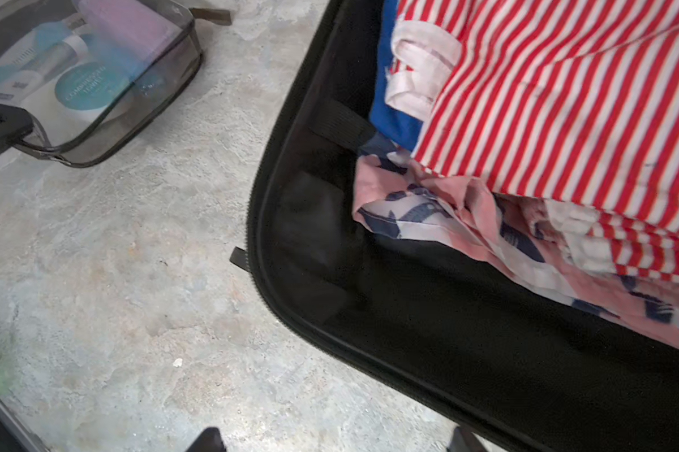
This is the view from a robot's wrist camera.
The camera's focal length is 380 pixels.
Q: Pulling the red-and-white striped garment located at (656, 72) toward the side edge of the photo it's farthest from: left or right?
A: left
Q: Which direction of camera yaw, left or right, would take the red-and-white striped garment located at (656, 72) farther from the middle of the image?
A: left
